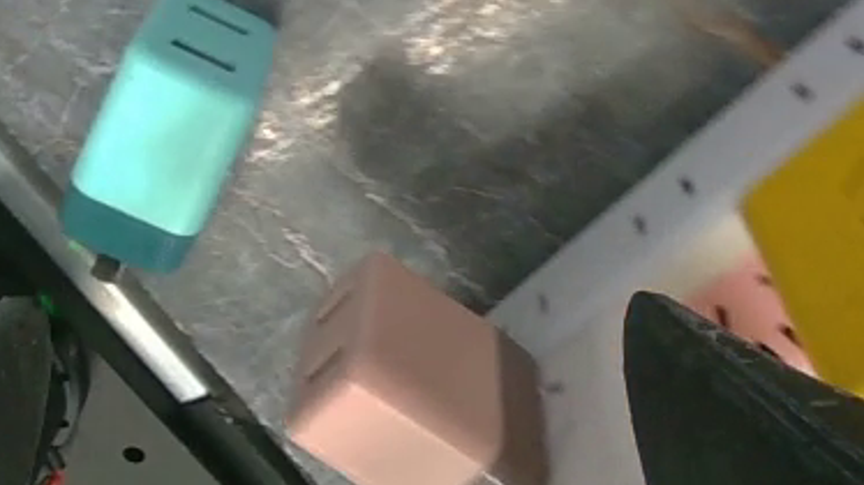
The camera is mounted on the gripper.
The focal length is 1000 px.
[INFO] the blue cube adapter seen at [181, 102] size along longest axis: 56 millimeters
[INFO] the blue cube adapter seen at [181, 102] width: 25 millimeters
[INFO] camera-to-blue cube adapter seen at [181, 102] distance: 179 millimeters
